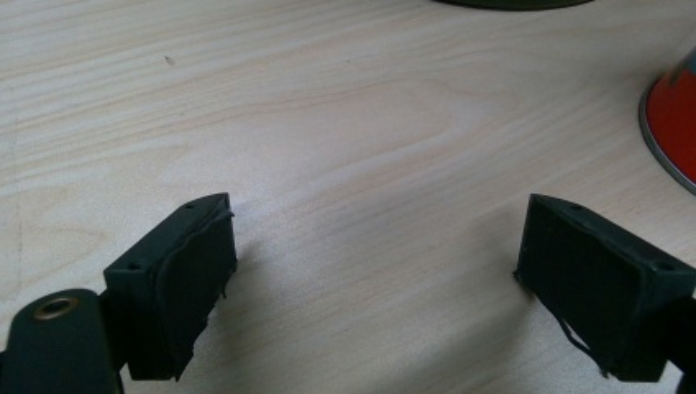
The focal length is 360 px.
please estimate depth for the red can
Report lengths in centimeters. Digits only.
11.7
